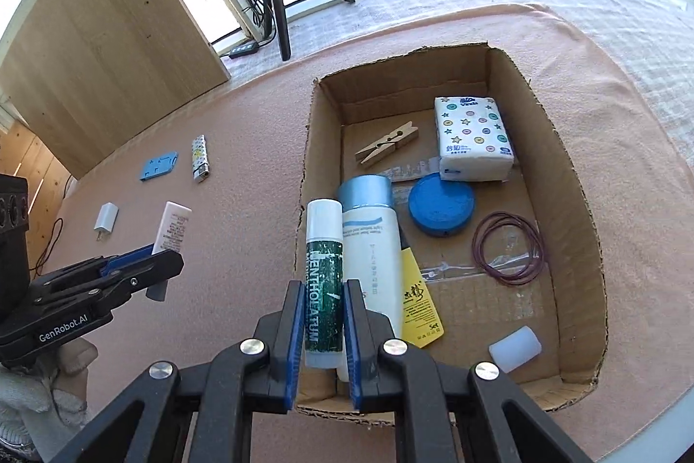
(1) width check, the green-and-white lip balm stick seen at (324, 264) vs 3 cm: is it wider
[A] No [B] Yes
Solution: A
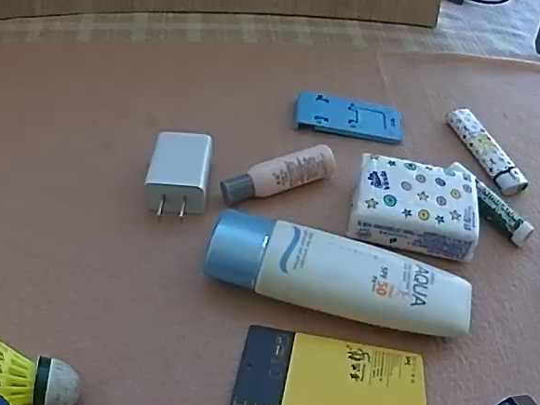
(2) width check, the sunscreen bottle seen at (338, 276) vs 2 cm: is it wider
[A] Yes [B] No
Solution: A
